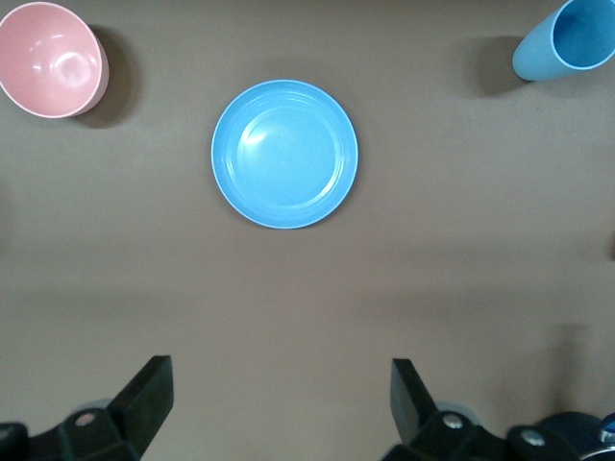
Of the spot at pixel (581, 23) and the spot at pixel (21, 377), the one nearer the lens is the spot at pixel (581, 23).
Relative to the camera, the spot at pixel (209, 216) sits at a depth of 21.3 inches.
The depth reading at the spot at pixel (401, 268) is 21.7 inches.
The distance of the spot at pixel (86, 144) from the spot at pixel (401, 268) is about 19.2 inches.
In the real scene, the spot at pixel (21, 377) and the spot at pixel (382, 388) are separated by 22.7 inches, point to point.
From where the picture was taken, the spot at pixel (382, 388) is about 23.0 inches away.
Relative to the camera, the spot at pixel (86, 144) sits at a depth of 20.7 inches.
